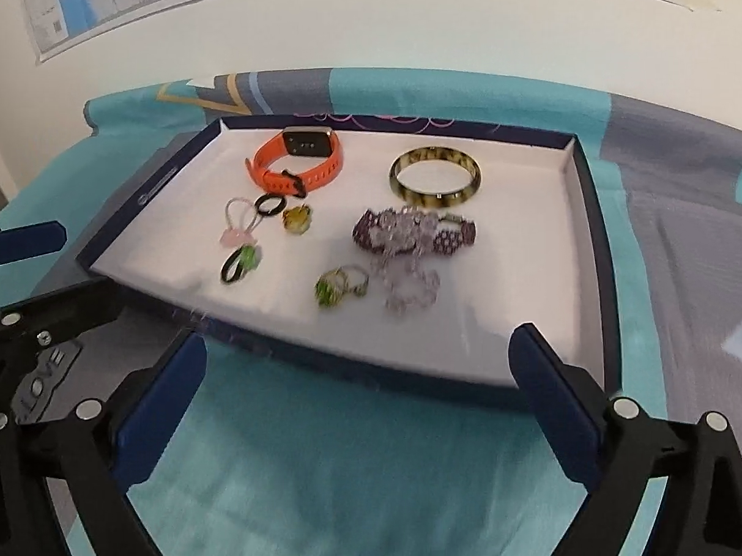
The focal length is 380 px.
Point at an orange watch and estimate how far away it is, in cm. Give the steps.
Pixel: (299, 140)
Endpoints: (263, 188), (336, 133)
Apparent span = sqrt((336 - 263)^2 + (188 - 133)^2) = 91 px
True span: about 6.7 cm
Depth = focal length * true span / apparent span = 380 * 6.7 / 91 = 28.0 cm
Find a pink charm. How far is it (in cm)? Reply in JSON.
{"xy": [235, 237], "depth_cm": 23.1}
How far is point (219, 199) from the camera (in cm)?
26.8
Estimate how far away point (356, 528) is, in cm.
10.7
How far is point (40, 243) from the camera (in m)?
0.16
